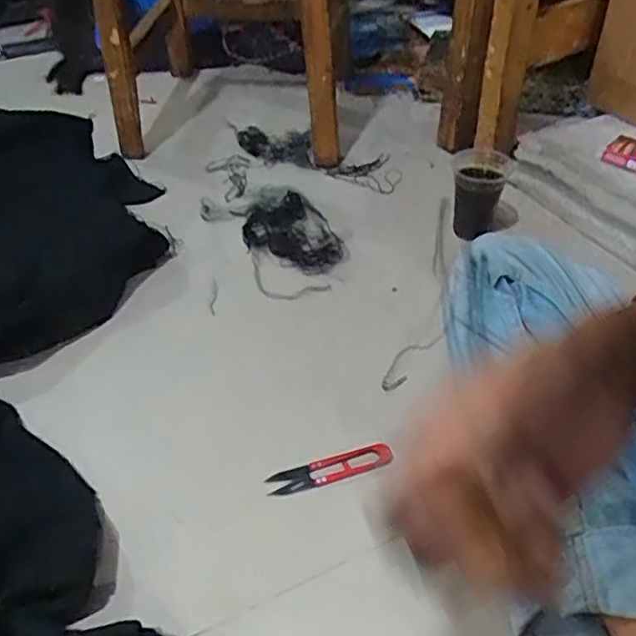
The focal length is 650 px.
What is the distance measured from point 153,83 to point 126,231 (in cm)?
38.1

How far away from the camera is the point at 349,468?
0.54 meters

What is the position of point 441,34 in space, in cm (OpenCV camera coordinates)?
(24.1, -55.1, 126.0)

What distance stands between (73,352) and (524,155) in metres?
0.58

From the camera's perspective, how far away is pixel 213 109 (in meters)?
1.08

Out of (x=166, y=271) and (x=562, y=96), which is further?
(x=562, y=96)

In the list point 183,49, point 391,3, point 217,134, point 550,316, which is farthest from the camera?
point 391,3

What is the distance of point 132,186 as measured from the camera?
0.86 meters

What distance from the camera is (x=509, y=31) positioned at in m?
0.80

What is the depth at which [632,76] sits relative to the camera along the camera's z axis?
0.86 m

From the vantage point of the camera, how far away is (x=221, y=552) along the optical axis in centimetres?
49.7

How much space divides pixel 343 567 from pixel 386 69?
97.2cm

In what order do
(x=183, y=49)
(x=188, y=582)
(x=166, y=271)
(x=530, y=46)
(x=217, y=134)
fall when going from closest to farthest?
(x=188, y=582)
(x=166, y=271)
(x=530, y=46)
(x=217, y=134)
(x=183, y=49)

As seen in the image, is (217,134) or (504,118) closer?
(504,118)

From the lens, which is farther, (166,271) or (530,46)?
(530,46)

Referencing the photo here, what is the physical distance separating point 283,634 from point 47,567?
0.576 ft

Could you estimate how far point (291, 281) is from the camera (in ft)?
2.36

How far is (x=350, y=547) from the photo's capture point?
1.619ft

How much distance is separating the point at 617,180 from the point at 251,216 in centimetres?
43.6

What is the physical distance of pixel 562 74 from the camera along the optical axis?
1047 mm

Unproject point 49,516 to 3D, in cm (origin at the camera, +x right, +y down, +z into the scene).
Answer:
(-20.7, 15.3, 50.1)

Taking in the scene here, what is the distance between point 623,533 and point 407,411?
0.652 ft

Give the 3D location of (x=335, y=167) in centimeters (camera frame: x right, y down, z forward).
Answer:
(2.5, -21.3, 91.5)
